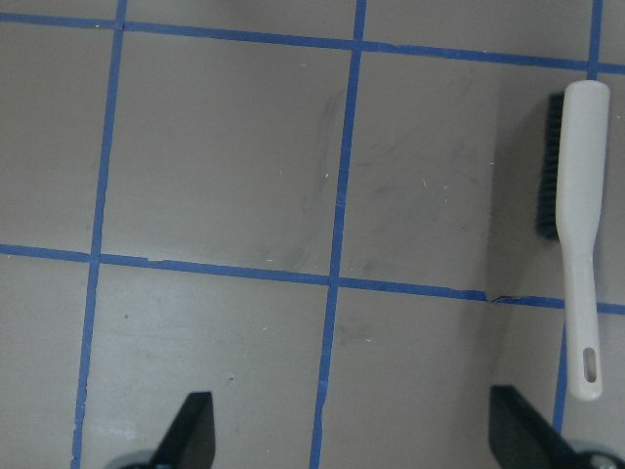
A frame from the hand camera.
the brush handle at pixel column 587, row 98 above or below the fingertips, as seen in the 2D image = Above.
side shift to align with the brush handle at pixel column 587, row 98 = 22.6 centimeters to the right.
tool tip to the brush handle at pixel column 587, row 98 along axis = 25.8 centimeters.
